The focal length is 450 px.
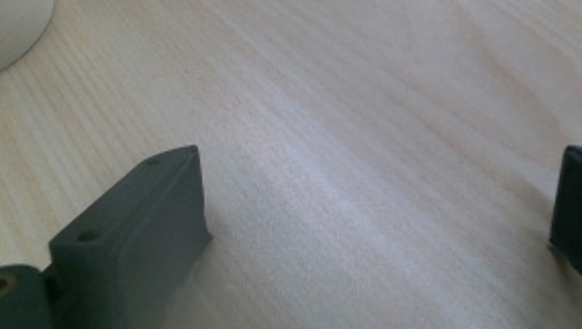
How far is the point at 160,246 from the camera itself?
0.242ft

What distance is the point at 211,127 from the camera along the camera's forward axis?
11.9 centimetres

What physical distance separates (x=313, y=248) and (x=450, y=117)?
49mm

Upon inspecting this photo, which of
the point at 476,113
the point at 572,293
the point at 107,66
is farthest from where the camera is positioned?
the point at 107,66

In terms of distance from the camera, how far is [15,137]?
0.409ft

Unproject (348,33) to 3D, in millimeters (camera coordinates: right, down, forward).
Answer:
(17, -39, 129)

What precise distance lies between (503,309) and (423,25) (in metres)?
0.081

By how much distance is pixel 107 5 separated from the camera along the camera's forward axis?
0.144 metres

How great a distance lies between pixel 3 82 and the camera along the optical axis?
13.4cm

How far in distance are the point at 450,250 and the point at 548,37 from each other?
0.073 m

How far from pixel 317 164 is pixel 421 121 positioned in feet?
0.098

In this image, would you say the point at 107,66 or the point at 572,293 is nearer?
the point at 572,293

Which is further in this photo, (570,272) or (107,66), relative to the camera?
(107,66)

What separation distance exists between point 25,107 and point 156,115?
0.037 metres

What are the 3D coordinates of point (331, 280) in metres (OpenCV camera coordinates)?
(0.009, 0.025, 0.098)

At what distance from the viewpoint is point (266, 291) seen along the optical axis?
9.9 centimetres

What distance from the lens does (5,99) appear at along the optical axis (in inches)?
5.16

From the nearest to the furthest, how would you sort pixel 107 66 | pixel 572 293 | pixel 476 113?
pixel 572 293
pixel 476 113
pixel 107 66

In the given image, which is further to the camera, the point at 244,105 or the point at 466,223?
the point at 244,105

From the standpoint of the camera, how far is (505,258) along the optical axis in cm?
9.5

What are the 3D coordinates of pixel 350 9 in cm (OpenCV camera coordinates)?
(1.8, -4.8, 13.4)

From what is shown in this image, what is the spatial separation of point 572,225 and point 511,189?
0.025 meters

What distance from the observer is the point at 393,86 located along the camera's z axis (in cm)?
11.9
